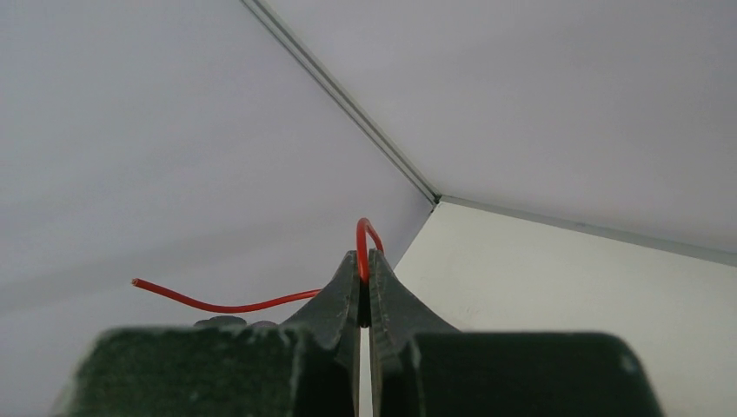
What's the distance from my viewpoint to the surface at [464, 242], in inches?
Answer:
Depth: 34 in.
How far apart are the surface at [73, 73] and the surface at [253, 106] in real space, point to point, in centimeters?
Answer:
Around 29 cm.
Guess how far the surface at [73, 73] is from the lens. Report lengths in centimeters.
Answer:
61 cm from the camera.
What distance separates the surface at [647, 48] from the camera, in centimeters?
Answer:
Its depth is about 35 cm.
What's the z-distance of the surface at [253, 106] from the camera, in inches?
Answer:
30 in, roughly.
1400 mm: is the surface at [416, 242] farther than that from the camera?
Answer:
No.
